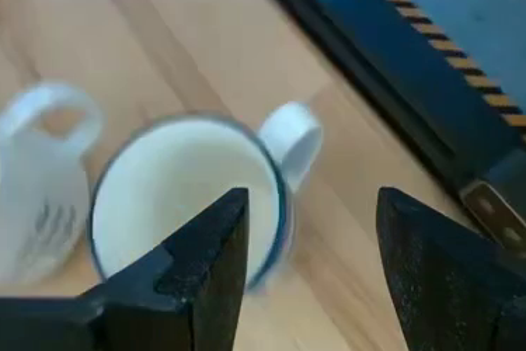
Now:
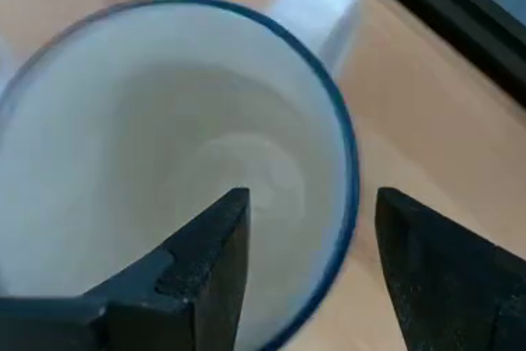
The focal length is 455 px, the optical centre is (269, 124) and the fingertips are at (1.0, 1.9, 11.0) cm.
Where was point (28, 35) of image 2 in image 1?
[110, 98]
